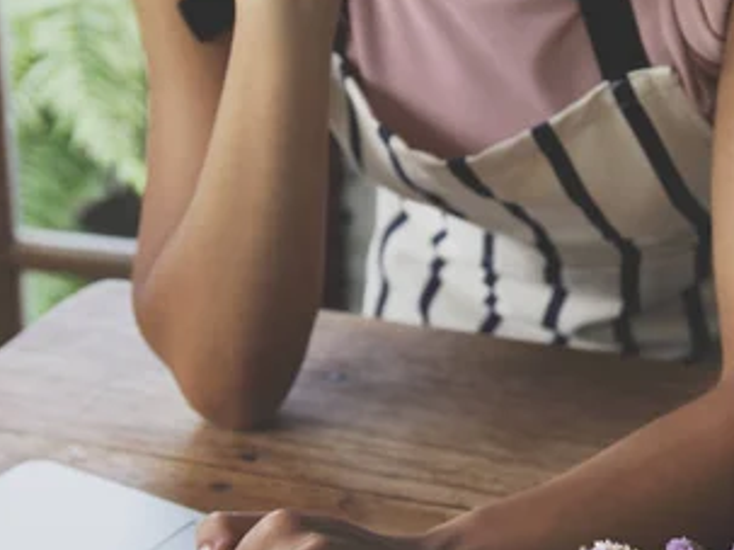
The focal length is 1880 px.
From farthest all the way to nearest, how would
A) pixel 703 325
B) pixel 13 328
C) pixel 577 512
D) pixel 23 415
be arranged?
pixel 13 328 > pixel 703 325 > pixel 23 415 > pixel 577 512

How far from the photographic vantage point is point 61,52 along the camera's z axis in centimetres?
229

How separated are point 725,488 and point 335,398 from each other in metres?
0.30

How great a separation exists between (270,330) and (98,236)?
94 centimetres

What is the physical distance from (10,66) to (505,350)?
988 mm

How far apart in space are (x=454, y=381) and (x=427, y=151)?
20 centimetres

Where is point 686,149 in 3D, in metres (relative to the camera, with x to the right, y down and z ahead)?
(0.22, -0.09, 1.32)

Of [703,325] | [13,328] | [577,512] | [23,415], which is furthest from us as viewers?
[13,328]

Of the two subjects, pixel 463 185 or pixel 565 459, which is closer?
pixel 565 459

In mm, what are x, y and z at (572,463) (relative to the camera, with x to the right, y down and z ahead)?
(125, 115, 1145)

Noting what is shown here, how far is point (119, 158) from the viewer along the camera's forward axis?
234 centimetres

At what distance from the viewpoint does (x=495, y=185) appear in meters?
1.36

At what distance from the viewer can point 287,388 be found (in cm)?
124

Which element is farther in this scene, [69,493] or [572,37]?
[572,37]

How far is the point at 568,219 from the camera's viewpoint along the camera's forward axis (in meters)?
1.41

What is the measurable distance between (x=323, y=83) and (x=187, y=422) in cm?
25

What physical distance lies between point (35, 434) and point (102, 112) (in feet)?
3.79

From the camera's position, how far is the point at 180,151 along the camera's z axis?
135 centimetres

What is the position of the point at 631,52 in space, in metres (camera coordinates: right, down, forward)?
(0.18, -0.15, 1.29)

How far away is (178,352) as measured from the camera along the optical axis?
1241mm

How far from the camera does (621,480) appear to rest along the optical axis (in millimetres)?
1038

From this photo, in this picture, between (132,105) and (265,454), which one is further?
(132,105)

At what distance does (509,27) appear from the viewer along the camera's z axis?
52.3 inches
